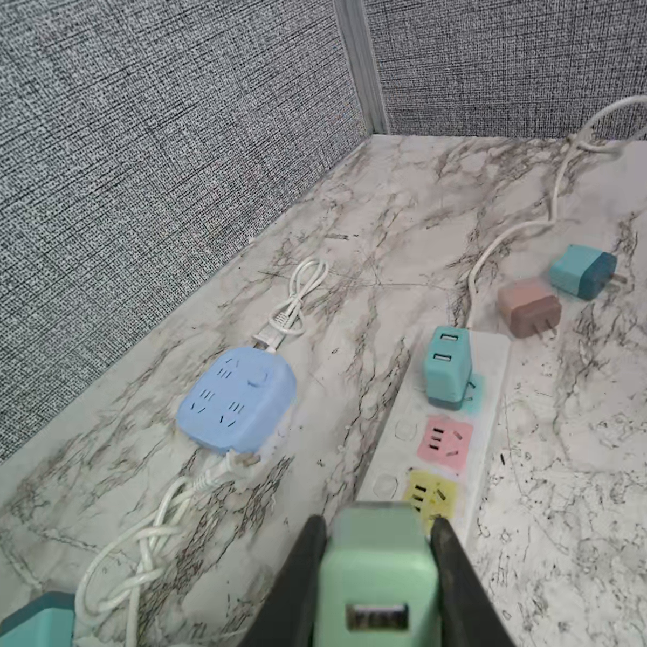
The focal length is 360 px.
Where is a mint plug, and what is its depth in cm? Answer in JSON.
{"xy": [374, 582], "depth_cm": 7.0}
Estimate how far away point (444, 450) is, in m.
0.250
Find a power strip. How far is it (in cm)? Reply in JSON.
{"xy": [491, 391], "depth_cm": 27.1}
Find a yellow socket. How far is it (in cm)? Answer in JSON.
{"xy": [433, 494], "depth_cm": 23.3}
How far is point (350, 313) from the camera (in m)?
0.402
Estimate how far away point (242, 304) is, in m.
0.461
